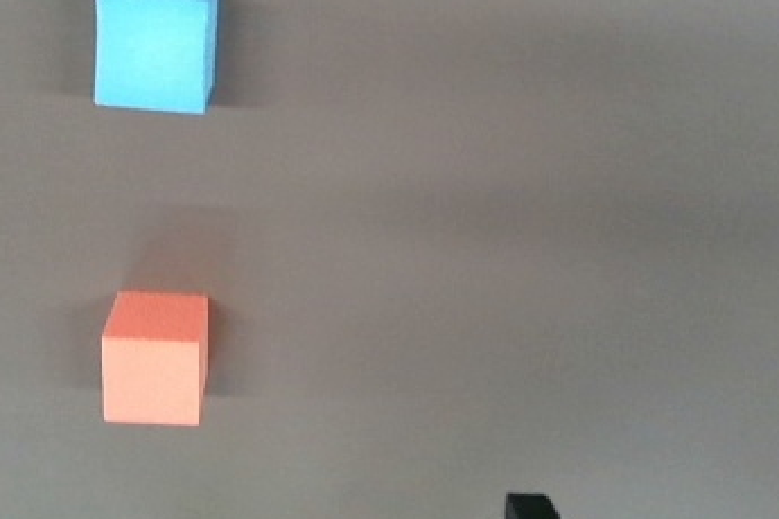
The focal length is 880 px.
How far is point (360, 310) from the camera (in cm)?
59.5
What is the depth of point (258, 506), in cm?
66.4
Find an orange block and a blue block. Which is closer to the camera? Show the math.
Orange block: pixel (154, 337), depth ~ 53.7 cm
Blue block: pixel (154, 19), depth ~ 45.7 cm
Compare the depths: 45.7 < 53.7
Closer: blue block
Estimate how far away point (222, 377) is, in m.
0.616
